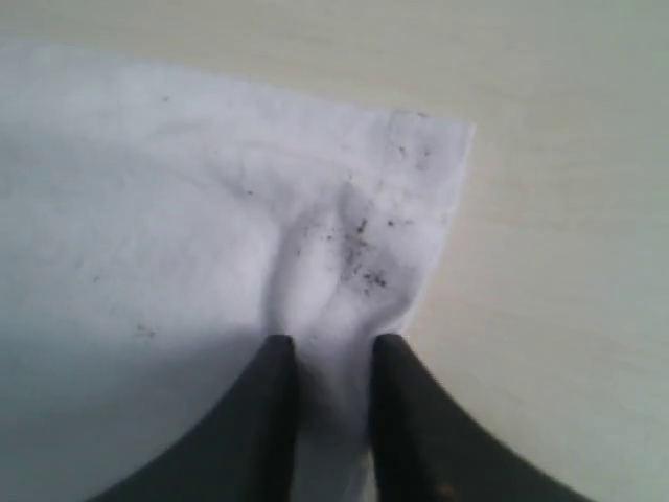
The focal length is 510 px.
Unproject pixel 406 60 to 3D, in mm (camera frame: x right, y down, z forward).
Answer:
(20, -47, 142)

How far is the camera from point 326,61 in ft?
0.476

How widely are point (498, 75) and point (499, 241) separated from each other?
4.5cm

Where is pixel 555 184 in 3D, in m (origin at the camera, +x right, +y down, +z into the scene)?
(0.056, -0.012, 0.130)

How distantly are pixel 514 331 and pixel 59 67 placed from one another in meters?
0.143

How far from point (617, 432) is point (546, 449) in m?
0.016

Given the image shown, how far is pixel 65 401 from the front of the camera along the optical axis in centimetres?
13.0

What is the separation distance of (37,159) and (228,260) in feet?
0.196

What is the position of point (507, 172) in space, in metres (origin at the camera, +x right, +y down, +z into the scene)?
(0.045, -0.015, 0.133)

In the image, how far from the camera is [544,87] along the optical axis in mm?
136

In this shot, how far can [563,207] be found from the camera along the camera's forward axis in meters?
0.129

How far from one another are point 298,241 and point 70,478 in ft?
0.258

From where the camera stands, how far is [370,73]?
143 mm

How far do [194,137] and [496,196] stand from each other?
8.1 cm

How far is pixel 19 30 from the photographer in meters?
0.155

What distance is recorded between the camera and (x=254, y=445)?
0.074 m

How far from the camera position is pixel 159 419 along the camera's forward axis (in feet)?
0.420

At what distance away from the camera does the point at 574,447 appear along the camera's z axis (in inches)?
4.61
